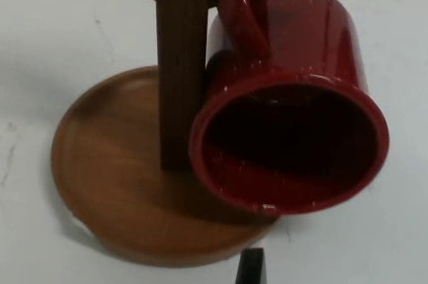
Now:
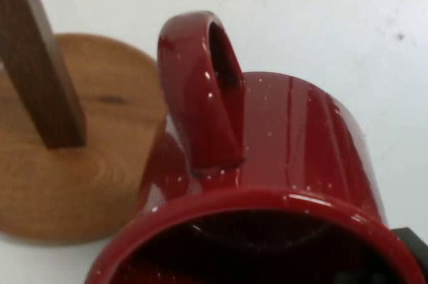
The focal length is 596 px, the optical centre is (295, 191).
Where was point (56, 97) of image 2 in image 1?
[193, 116]
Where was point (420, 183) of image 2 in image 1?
out of view
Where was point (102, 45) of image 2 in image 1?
hidden
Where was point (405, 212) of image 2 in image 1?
out of view
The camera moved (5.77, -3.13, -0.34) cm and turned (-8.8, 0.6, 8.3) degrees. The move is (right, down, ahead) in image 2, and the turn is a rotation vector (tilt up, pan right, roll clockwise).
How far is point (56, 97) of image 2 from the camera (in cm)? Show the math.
In image 1: (193, 116)
Lens distortion: small
Corrected for the turn = (193, 116) rotated by (8.8, -0.6, -8.3) degrees = (167, 37)
Shift in x = 167 - 56 = 111 px
Pixels from centre = 167 - 295 = -128 px
Depth = (focal length * move right - pixels from centre * move ahead) / shift = (596 * 5.77 - (-128) * (-0.34)) / 111 = (3438.92 - 43.52) / 111 = 3395.4 / 111 = 30.6 cm
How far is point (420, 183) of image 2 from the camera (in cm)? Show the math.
In image 1: out of view, so can't triangulate
Depth by eye ≈ 39.3 cm
